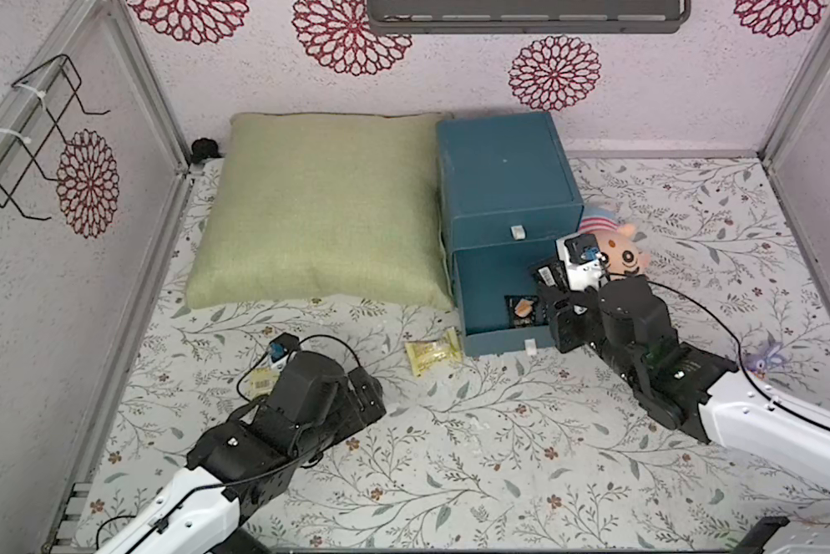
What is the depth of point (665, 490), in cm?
84.1
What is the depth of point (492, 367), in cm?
95.6
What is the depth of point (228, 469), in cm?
56.6
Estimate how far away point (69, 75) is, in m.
0.866
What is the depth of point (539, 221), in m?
0.884
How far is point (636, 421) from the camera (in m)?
0.900
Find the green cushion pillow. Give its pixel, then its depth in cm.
(368, 225), 97.6 cm
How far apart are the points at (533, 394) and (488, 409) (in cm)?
7.3
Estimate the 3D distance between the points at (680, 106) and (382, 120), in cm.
58.1
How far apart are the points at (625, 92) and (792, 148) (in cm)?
36.4
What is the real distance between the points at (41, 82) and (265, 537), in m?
0.660
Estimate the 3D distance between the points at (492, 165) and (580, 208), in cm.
14.5
